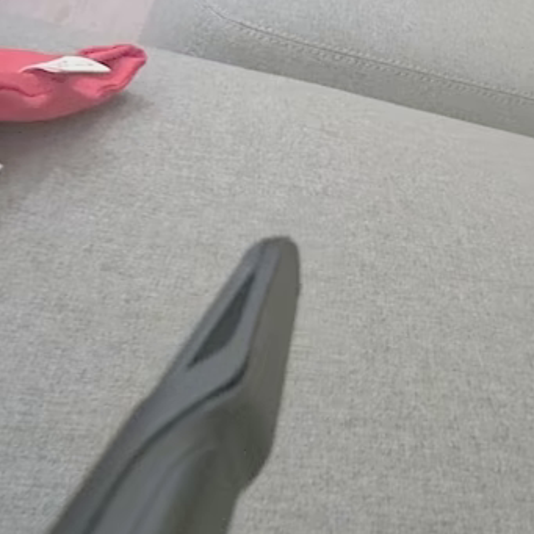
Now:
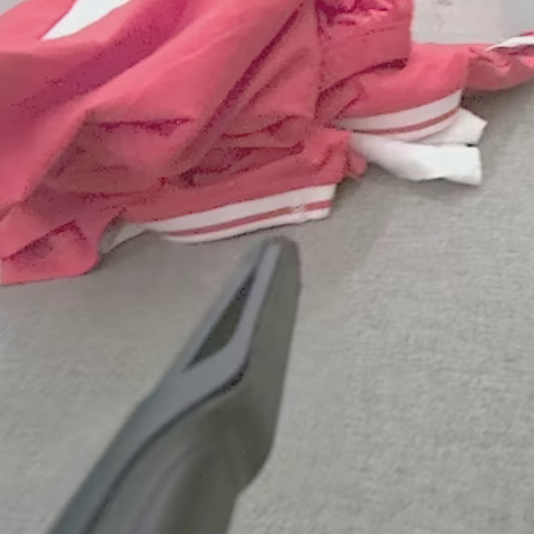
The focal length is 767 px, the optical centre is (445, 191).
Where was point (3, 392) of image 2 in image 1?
out of view
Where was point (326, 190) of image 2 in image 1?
out of view
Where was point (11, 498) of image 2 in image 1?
out of view
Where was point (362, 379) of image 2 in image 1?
out of view
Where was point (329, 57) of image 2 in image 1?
out of view
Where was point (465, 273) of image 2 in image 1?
out of view
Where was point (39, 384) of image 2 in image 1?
out of view
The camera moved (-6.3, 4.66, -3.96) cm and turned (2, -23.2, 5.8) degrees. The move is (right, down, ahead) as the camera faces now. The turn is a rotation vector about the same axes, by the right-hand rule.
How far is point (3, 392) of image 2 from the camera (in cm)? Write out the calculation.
Match in image 1: out of view, so can't triangulate
Depth ≈ 25.8 cm
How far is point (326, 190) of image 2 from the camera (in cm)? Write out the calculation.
Match in image 1: out of view, so can't triangulate
Depth ≈ 32.6 cm
